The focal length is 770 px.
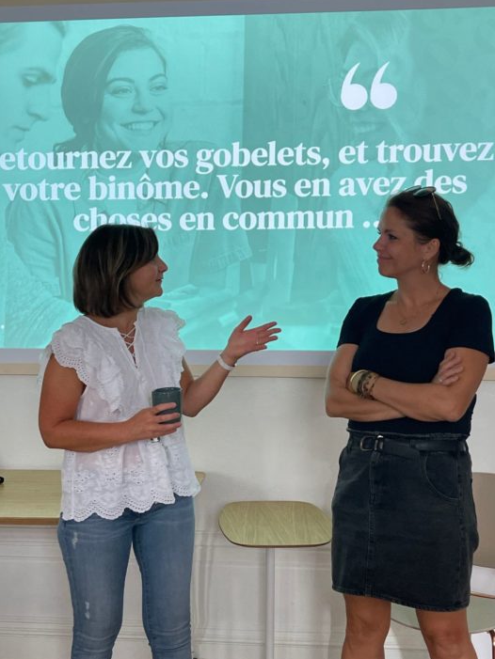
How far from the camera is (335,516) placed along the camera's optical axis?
2.08m

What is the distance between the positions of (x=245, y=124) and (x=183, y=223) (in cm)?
43

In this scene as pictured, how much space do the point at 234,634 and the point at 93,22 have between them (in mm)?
2367

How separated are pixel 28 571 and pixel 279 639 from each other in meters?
0.99

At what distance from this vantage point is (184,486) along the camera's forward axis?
1.93 metres

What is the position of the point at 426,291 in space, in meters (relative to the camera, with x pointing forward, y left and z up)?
(2.06, -0.48, 0.10)

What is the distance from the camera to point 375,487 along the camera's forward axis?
6.44 feet

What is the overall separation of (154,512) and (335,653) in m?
1.36

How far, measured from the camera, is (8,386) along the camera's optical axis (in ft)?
9.61

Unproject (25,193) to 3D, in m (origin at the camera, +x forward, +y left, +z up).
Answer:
(2.91, 0.85, 0.52)

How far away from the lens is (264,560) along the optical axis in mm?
2893

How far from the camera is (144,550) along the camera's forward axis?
6.21ft

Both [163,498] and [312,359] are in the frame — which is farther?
[312,359]

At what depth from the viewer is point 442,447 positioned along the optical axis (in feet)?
6.34

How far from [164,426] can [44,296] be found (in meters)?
1.31

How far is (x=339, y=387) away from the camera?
2106 mm

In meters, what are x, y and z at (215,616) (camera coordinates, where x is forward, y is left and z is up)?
(2.90, 0.12, -1.09)

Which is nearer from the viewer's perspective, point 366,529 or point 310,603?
point 366,529

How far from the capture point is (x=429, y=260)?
2.05 metres

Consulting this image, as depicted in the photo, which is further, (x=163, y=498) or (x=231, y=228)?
(x=231, y=228)

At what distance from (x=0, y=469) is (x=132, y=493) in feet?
4.21
